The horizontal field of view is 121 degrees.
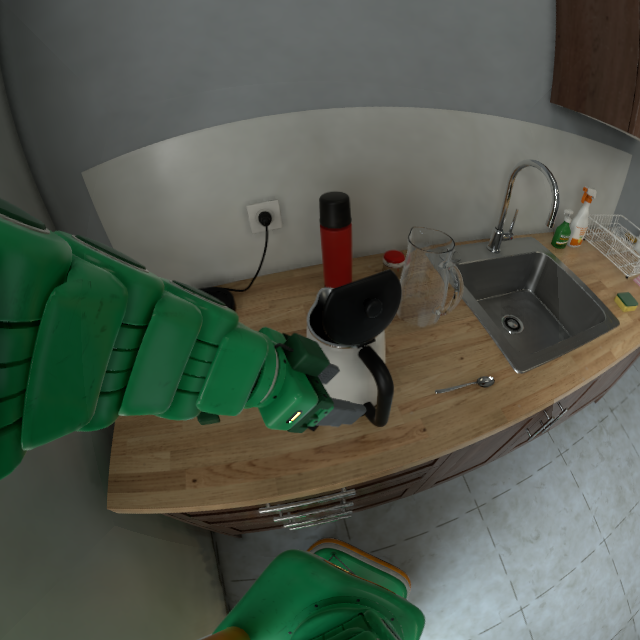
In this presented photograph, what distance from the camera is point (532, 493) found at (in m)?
1.073

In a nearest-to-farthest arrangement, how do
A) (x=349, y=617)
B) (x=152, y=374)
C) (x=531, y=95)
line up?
1. (x=152, y=374)
2. (x=349, y=617)
3. (x=531, y=95)

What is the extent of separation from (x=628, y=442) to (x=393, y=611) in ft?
6.496

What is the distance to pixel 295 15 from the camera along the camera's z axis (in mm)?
416

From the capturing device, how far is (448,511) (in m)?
1.107

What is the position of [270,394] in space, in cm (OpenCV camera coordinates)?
(-4.2, 6.3, 24.8)

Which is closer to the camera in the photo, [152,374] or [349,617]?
[152,374]

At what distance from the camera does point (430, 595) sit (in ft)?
2.759

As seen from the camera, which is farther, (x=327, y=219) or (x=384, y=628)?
(x=327, y=219)

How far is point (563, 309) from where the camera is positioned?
2.808ft

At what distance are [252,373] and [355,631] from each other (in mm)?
343

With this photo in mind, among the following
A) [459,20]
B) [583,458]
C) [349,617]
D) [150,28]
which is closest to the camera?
[349,617]

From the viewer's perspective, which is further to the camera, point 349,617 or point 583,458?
point 583,458

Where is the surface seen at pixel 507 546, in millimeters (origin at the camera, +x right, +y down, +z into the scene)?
(853, 1030, 923)

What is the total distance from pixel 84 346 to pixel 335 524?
4.512 ft

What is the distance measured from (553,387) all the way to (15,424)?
0.803 metres

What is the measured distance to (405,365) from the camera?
62.8cm

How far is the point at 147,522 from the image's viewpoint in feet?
2.233

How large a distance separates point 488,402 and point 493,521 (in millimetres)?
1012

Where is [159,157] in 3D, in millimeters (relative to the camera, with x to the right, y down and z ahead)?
(-378, -383, 576)

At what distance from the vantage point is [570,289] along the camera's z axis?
81.0cm

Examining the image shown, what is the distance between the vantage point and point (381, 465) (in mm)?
482

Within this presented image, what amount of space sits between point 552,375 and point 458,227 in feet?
1.875
